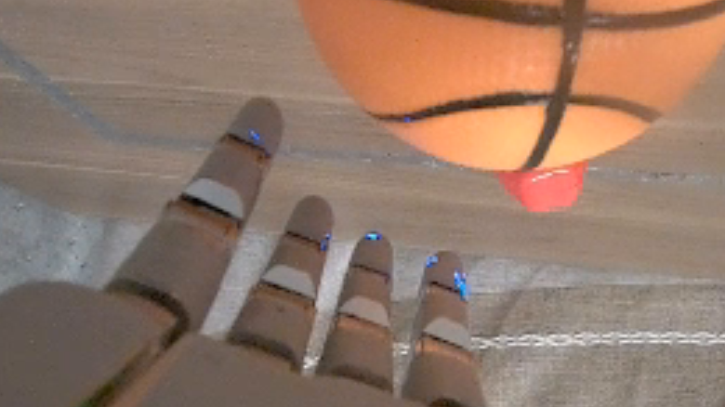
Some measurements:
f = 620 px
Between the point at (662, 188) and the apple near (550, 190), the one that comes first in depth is the apple near (550, 190).
